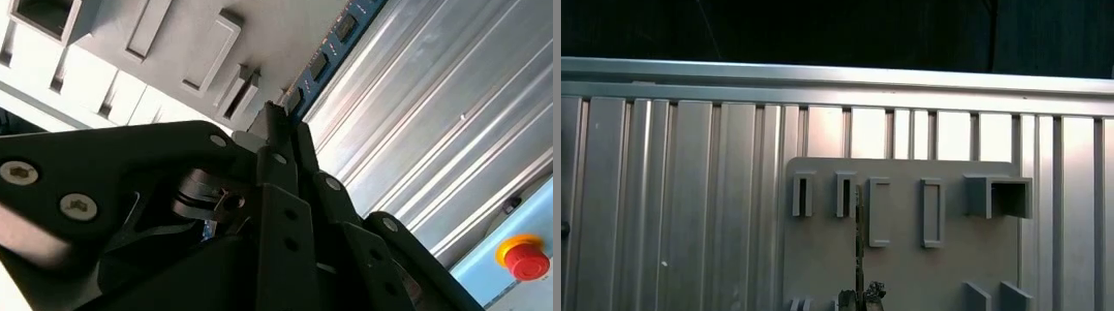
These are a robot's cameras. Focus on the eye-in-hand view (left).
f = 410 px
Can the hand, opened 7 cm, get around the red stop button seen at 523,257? Yes.
